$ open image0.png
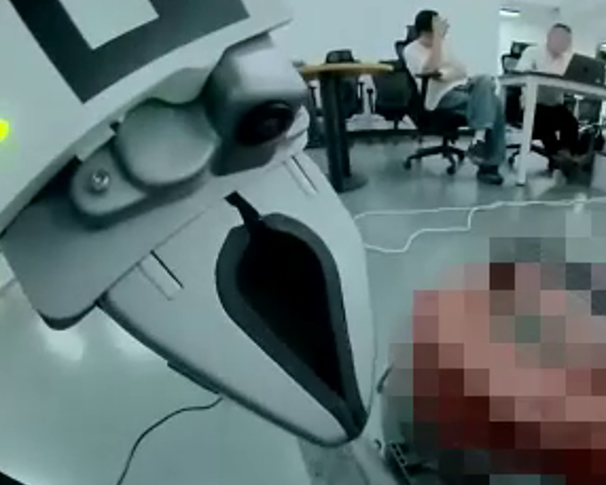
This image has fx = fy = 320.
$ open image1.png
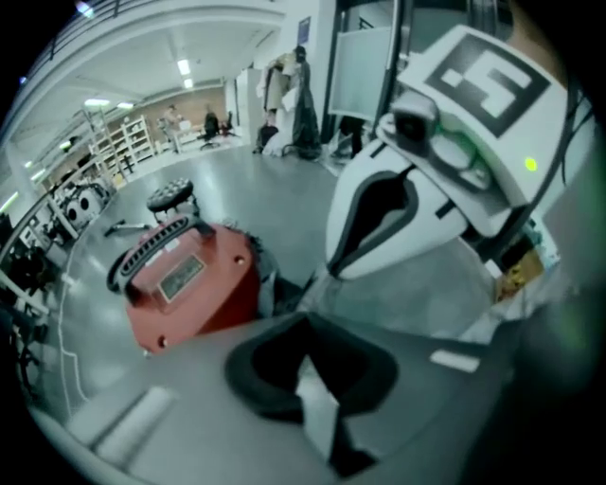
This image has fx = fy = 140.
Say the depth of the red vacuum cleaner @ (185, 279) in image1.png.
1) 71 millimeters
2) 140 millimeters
2)

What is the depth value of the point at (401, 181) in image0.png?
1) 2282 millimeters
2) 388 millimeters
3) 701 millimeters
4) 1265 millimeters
1)

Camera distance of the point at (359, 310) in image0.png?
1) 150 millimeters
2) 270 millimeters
1)

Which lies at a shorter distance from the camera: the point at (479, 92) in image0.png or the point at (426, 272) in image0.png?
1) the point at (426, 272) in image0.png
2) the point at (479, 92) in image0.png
1)

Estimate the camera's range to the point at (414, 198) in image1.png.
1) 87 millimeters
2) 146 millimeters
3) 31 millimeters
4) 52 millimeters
1)

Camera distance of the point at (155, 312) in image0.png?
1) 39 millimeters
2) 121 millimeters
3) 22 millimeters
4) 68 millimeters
2)

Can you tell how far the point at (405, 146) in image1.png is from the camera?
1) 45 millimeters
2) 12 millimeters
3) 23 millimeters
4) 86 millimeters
4)

